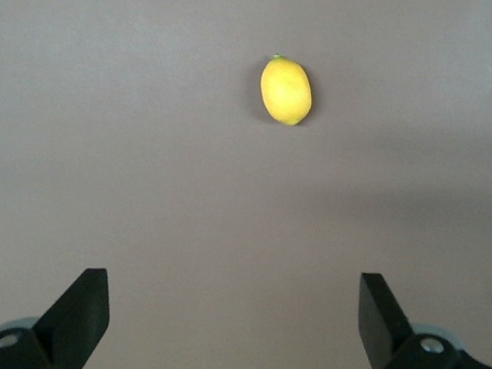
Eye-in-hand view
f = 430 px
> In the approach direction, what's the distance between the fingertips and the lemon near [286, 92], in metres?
approximately 0.375 m
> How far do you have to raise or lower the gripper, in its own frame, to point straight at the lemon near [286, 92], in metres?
0.079 m up
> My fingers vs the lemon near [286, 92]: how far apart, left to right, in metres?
0.040 m to the right
